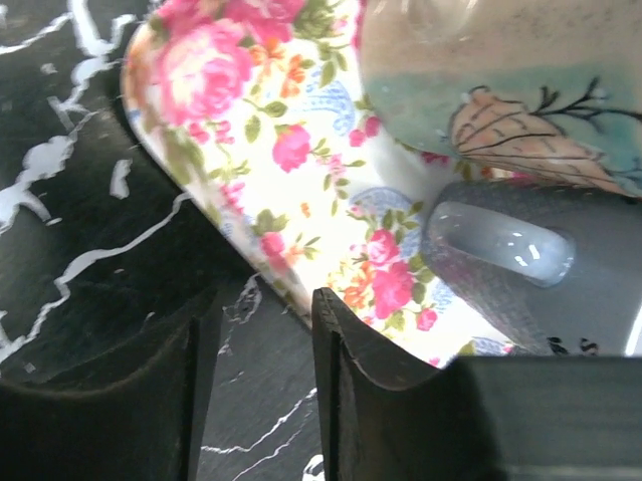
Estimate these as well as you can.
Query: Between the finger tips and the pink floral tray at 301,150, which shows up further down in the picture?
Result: the finger tips
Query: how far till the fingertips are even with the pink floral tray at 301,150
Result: around 3.0 cm
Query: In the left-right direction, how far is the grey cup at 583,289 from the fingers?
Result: 9.1 cm right
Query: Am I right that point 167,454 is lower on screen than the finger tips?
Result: yes
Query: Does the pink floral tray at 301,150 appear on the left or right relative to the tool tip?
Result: right
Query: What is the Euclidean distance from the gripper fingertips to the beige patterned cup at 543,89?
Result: around 9.9 cm
